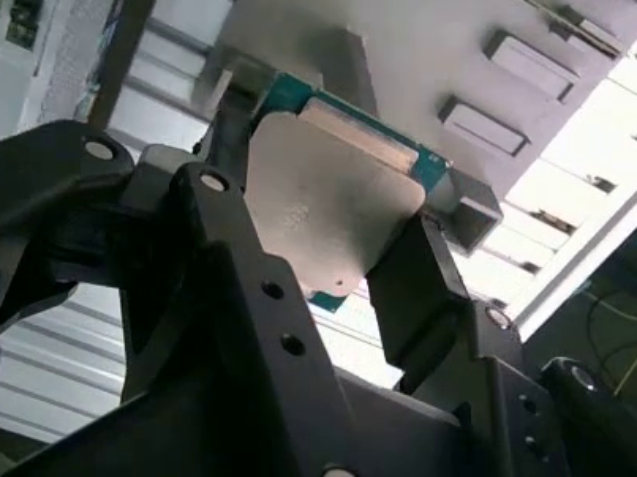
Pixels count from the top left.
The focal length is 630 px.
What's the distance to the point at column 62, row 73 from the camera position? 257 mm
camera to the point at column 388, row 234 distance pls 150 mm
Can you tell how far the point at column 90, row 313 is from the camera? 490 mm
camera to the point at column 54, row 395 distance pls 542 mm
Estimate the camera's range to the point at column 173, row 46. 374 mm
Assess if the point at column 542, row 155 is at a larger distance from the camera than the point at column 419, row 439. yes
What is the true 3D distance from the point at column 542, row 155 to the point at column 90, row 313? 357 mm
Checking: how far is the point at column 54, row 395 from the point at column 173, row 46? 339 mm
